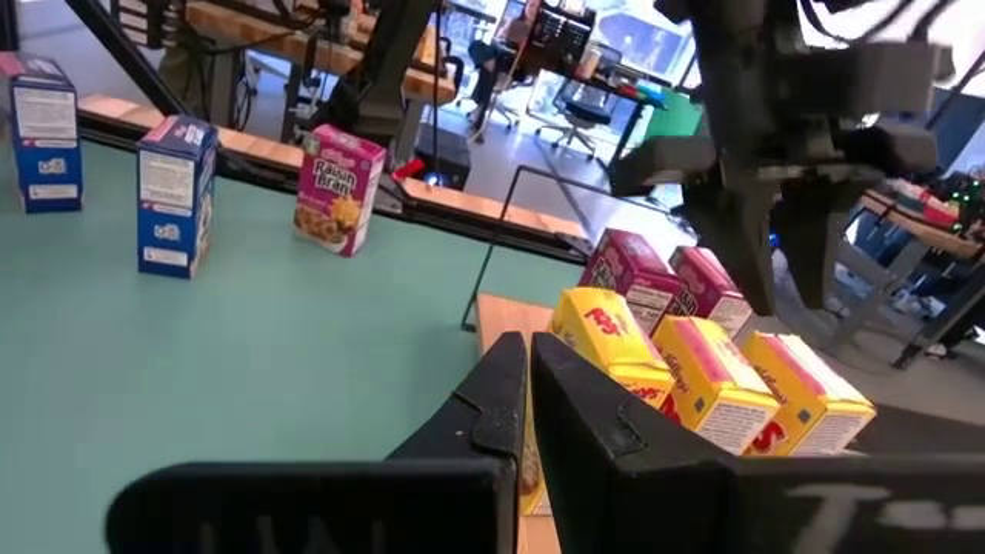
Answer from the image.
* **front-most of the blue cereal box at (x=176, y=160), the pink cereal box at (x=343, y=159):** the blue cereal box
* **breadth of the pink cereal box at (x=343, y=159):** 3.1 inches
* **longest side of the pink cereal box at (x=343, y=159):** 4.9 inches
